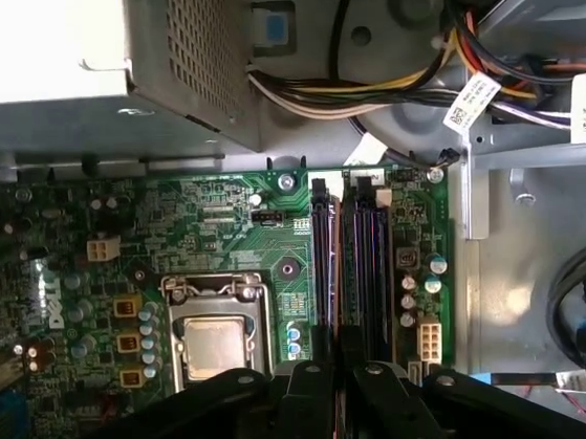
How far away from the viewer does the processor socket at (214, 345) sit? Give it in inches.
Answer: 8.2in
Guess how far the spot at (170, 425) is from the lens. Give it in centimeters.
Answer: 8.7cm
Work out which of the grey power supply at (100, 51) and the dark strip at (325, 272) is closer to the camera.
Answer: The grey power supply
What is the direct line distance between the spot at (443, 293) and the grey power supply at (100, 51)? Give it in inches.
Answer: 7.4in
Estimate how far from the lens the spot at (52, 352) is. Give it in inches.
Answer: 8.6in
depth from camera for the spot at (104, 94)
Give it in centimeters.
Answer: 6.1cm
